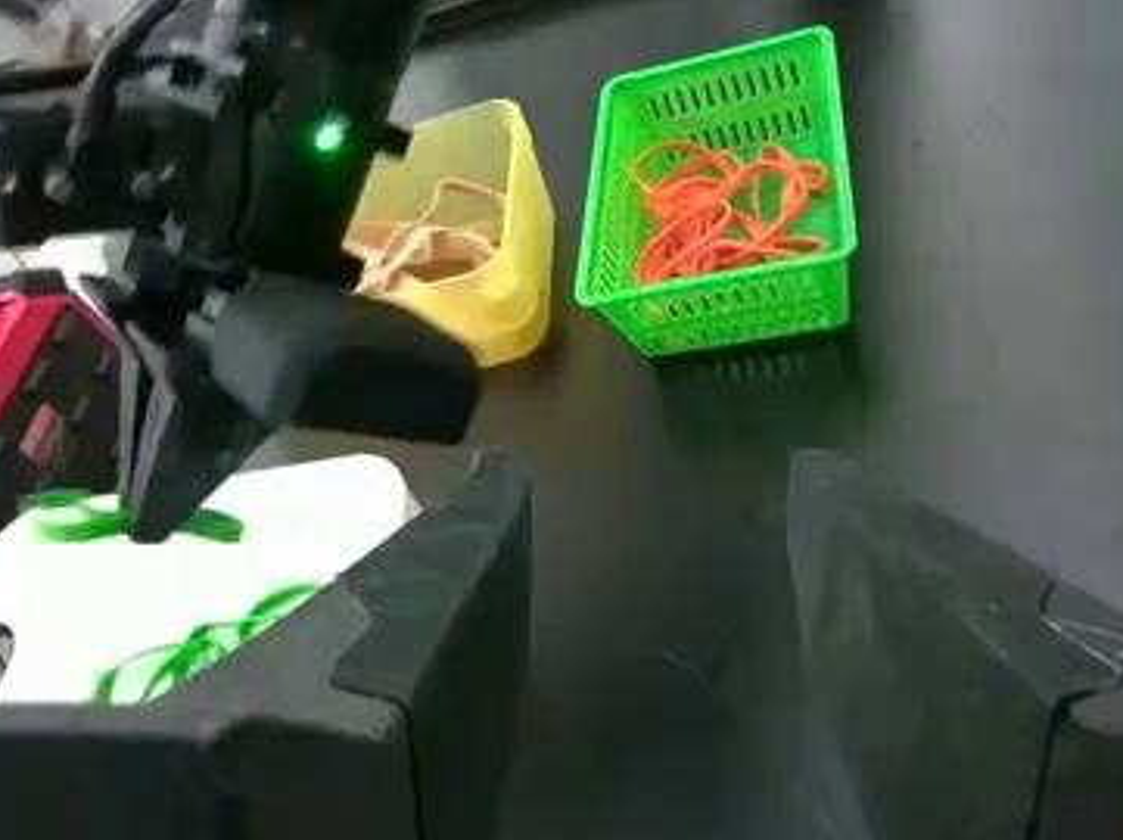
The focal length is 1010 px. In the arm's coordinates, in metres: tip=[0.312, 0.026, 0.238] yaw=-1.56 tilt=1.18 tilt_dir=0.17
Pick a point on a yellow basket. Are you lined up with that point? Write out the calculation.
Yellow basket: pixel (474, 216)
Spot straight below the gripper: below the image
Offset right in the image ≈ -0.149 m
Offset up in the image ≈ 0.359 m
Image right, in the arm's axes = (cos(yaw), sin(yaw)) = (cos(-1.56), sin(-1.56)) = (0.011, -1.000)
Image up, in the arm's axes = (-sin(yaw), cos(yaw)) = (1.000, 0.011)
Move = offset right × image right + offset up × image up = -0.149 × (0.011, -1.000) + 0.359 × (1.000, 0.011) = (0.357, 0.153) m
New position = tip + move = (0.312, 0.026) + (0.357, 0.153) = (0.669, 0.179) m
Length of the move = √(0.357² + 0.153²) = 0.388 m
Lined up (within 0.02 m)? 0.388 ≥ 0.02, so no
